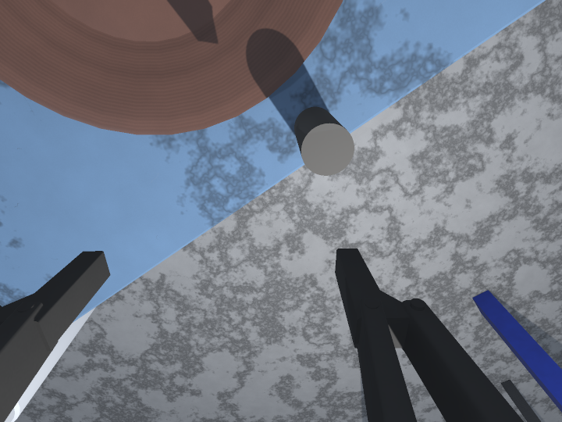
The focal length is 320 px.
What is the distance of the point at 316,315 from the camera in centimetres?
139.3

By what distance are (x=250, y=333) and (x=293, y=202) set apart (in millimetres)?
670

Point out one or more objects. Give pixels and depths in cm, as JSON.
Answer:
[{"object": "cylinder", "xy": [323, 141], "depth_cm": 17.2}]

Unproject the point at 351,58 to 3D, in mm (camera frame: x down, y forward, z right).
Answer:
(-101, 211, 47)

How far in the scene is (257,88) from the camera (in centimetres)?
20.1

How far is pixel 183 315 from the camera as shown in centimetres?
137.5

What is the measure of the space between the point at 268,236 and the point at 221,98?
102.3cm

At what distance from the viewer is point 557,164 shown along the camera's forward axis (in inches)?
43.92

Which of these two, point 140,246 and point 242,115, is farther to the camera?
point 140,246

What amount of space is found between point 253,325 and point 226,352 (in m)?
0.212

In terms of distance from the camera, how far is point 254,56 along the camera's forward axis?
0.197 metres

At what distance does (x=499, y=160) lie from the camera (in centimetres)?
110.4

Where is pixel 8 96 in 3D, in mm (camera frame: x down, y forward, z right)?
(-78, 216, -185)

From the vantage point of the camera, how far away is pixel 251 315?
1384 millimetres

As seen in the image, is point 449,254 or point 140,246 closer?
point 140,246

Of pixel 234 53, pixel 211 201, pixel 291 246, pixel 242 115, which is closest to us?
pixel 234 53

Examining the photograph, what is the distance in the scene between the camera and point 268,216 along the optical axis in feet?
3.864

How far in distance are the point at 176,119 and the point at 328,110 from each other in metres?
0.104
